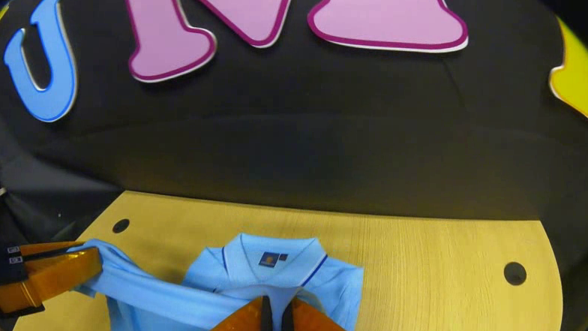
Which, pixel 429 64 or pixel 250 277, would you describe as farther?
pixel 250 277

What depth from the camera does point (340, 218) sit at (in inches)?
17.20

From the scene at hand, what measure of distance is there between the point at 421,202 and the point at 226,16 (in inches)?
15.69

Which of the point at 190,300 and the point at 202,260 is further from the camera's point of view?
the point at 202,260

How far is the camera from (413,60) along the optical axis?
7.58 inches

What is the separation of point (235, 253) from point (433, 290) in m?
0.330

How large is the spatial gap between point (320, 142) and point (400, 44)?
165 mm

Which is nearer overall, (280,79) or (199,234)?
(280,79)

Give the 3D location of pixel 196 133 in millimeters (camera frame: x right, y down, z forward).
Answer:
(-135, -53, 318)

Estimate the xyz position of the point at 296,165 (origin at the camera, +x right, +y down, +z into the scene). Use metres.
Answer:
(0.004, 0.000, 0.343)

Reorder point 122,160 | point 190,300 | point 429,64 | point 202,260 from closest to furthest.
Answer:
point 190,300
point 429,64
point 202,260
point 122,160

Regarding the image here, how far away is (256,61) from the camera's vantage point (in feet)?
0.729

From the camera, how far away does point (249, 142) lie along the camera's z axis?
31.9cm

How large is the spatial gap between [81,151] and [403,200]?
2.228 ft

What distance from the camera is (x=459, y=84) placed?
7.71 inches

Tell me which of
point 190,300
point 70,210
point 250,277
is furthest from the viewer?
point 70,210

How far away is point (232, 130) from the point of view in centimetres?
30.3

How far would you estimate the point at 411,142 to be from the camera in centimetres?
27.0

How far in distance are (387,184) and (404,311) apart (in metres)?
0.214

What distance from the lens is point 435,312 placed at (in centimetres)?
23.4

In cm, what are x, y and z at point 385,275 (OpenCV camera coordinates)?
(14.5, 18.4, 31.3)

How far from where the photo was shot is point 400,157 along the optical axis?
0.962 ft

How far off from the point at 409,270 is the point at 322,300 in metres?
0.147
